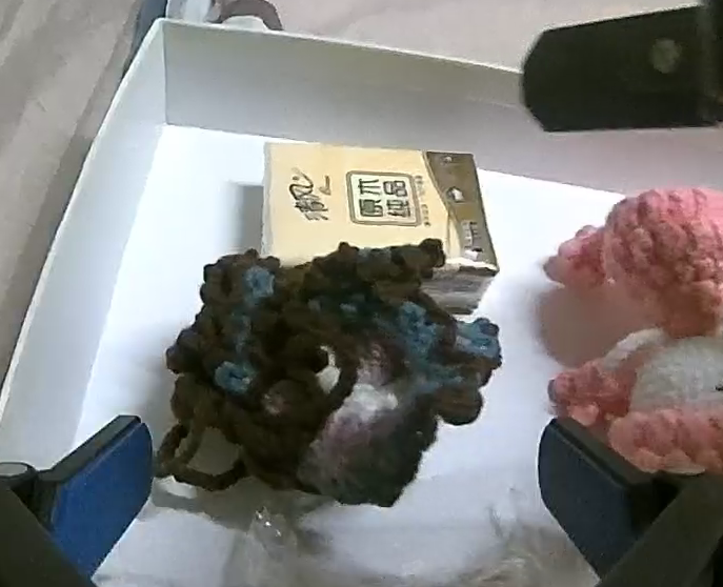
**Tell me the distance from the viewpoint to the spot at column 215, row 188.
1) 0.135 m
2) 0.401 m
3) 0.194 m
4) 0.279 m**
4

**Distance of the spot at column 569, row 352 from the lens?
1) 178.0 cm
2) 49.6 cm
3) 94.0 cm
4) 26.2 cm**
4

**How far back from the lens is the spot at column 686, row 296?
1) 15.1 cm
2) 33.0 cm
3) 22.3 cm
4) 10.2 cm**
3

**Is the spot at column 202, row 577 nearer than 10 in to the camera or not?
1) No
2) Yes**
2

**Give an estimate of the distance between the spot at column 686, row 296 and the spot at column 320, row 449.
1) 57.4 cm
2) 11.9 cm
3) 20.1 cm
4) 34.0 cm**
2

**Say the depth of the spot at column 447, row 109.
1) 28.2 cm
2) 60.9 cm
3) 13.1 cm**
1

